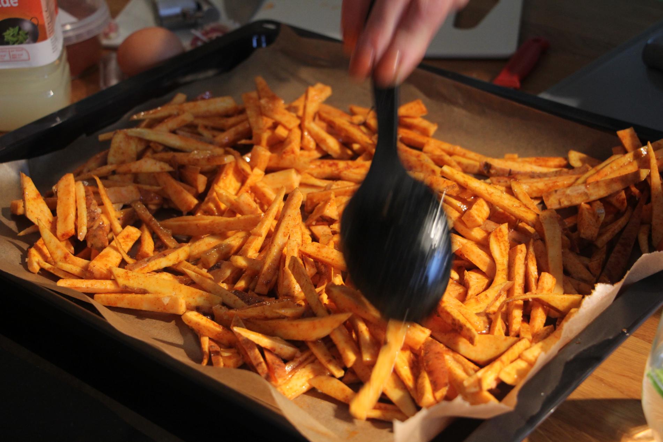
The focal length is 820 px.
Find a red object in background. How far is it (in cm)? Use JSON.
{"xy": [522, 63], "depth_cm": 76.8}
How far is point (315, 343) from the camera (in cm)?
48.3
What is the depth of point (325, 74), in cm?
75.0
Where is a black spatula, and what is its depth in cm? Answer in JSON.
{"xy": [396, 230], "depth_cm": 45.0}
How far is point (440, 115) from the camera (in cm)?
70.1
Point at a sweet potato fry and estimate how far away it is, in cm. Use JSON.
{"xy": [165, 288], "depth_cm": 51.4}
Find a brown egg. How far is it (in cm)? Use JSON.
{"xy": [147, 50], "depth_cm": 73.6}
